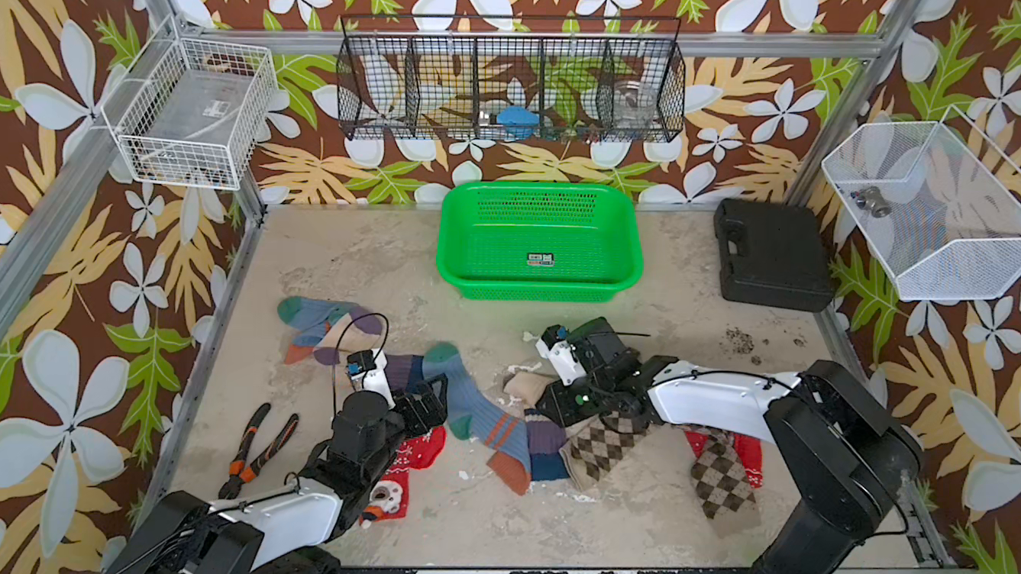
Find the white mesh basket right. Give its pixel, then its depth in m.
(945, 212), 0.832 m
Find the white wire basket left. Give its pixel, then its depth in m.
(188, 114), 0.862 m
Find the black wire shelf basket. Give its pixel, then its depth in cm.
(483, 77), 99.0 cm
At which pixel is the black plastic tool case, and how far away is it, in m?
(773, 253), 1.096 m
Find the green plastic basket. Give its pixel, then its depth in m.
(511, 241), 1.167 m
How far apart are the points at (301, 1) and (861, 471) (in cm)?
97.1
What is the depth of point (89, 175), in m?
0.721
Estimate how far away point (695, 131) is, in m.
1.112
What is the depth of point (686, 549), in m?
0.805
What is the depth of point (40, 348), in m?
0.666
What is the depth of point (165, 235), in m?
0.944
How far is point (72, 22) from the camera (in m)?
0.726
